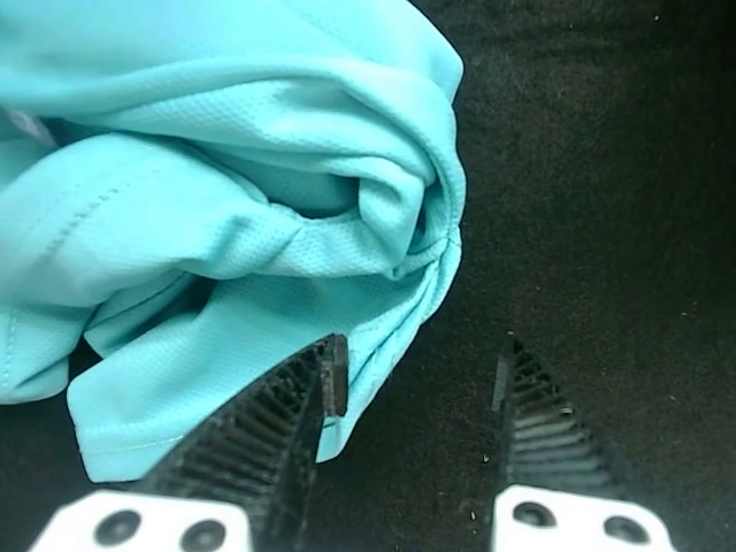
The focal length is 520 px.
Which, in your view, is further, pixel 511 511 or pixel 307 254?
pixel 307 254

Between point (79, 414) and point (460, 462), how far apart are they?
0.112 m

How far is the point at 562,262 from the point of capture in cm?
16.2

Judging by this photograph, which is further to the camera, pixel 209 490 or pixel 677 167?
pixel 677 167

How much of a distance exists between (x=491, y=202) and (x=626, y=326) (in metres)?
0.057

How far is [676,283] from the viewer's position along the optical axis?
0.163m

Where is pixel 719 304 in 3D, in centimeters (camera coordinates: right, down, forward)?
(11.1, 1.1, 16.3)

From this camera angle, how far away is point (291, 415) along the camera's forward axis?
0.102 meters

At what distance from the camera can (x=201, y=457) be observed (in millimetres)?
89

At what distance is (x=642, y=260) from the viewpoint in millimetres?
163

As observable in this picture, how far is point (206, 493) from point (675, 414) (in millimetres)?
147

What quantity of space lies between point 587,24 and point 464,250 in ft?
0.261

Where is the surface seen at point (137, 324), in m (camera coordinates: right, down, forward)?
(-0.064, 0.016, 0.149)

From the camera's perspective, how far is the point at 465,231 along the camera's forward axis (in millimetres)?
163

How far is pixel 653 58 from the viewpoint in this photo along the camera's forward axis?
16.2cm

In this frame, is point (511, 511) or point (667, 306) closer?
point (511, 511)

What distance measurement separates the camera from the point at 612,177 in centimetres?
16.2

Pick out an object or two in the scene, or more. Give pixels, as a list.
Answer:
- turquoise shirt [231, 230]
